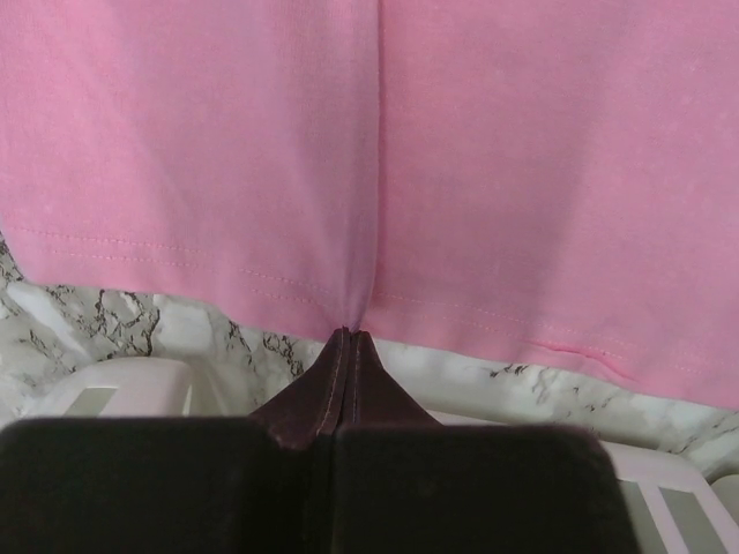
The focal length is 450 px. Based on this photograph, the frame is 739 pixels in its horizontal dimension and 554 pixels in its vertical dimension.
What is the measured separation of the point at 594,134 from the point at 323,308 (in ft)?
0.336

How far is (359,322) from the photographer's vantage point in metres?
0.165

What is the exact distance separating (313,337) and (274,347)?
0.027 metres

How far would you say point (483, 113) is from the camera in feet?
0.403

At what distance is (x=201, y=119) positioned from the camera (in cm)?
13.2

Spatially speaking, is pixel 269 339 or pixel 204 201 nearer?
pixel 204 201

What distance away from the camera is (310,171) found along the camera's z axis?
13.5 centimetres

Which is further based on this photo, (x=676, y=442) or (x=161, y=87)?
(x=676, y=442)

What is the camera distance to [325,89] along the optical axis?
121 millimetres

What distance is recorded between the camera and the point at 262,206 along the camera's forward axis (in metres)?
0.146

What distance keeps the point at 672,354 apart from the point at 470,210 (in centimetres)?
9.5

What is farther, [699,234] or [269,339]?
[269,339]

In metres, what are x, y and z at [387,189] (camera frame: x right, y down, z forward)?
(0.005, -0.028, 0.138)

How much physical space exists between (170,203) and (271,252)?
3.7cm

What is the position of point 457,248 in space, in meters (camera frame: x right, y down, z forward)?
(0.028, -0.011, 0.147)

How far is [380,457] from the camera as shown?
32 mm

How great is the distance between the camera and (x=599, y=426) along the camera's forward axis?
0.197 m

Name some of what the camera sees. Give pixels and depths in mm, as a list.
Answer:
- stitched hem (290,283): 161 mm
